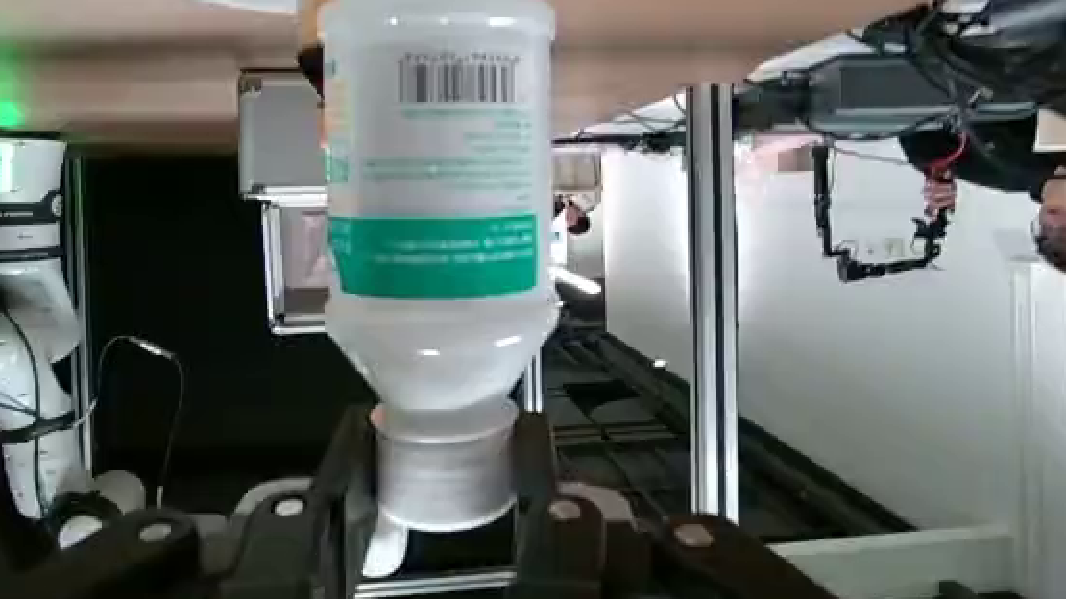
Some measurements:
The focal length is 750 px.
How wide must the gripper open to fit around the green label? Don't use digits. thirteen millimetres
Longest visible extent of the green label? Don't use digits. thirty-six millimetres
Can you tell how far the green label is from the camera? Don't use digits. one hundred twenty-five millimetres
